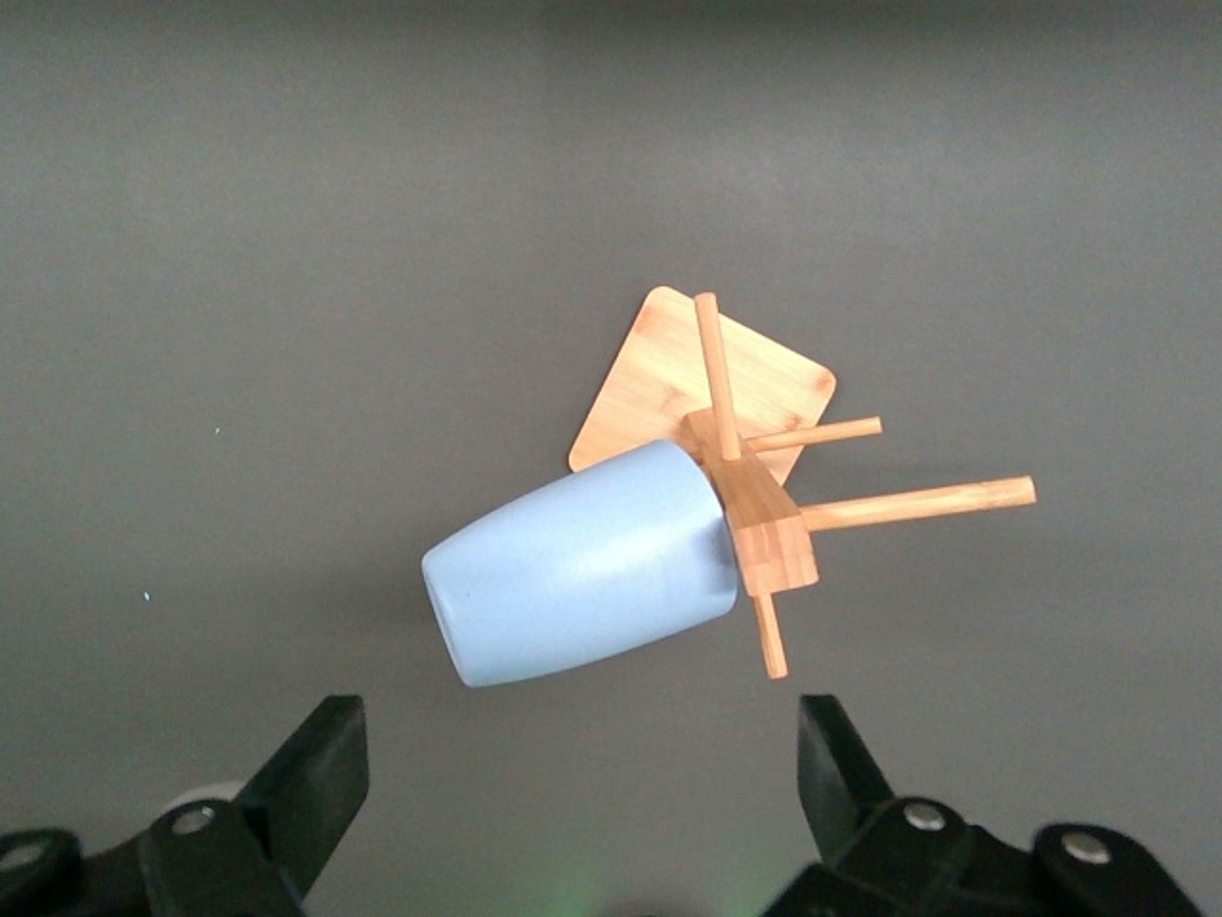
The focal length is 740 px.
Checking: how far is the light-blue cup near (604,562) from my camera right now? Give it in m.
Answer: Somewhere near 0.27m.
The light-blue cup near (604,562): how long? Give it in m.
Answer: Roughly 0.11m at its longest.
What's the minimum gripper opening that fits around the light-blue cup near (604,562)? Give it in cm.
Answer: It measures about 7cm.
